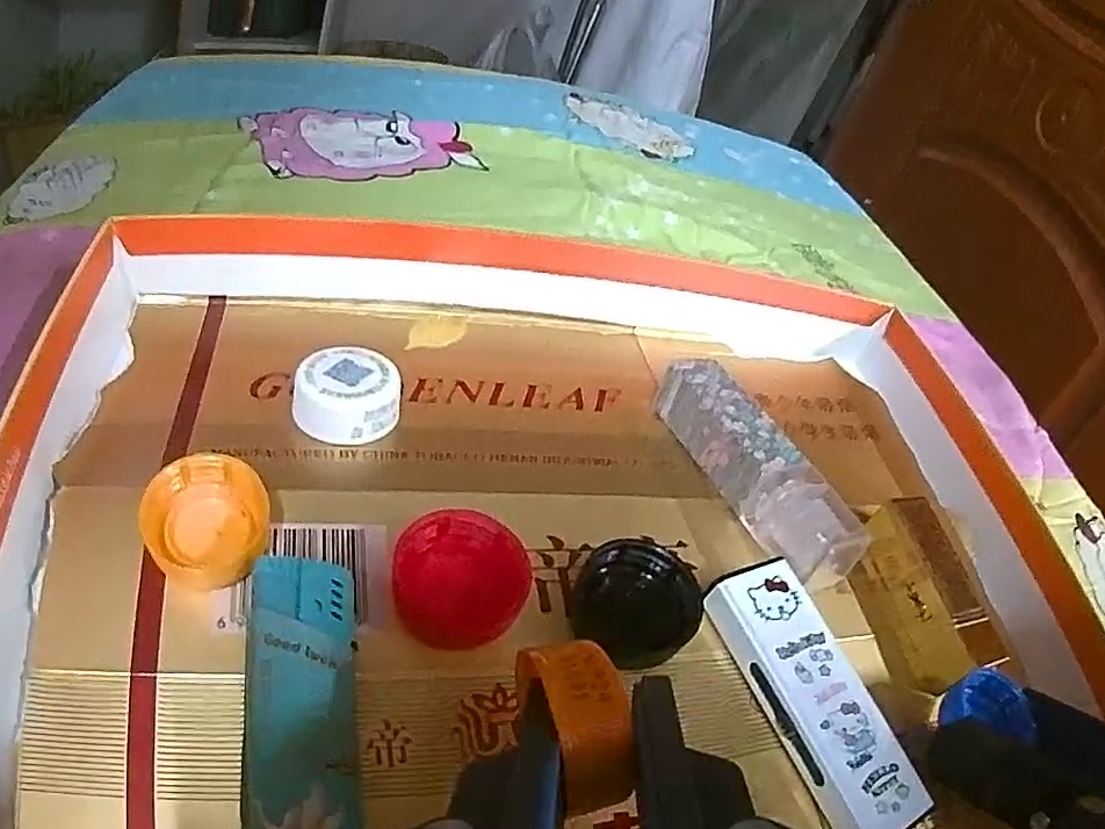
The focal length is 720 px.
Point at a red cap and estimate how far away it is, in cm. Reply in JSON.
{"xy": [460, 564], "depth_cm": 15.3}
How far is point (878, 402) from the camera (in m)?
0.275
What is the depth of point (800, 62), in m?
1.185
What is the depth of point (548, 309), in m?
0.242
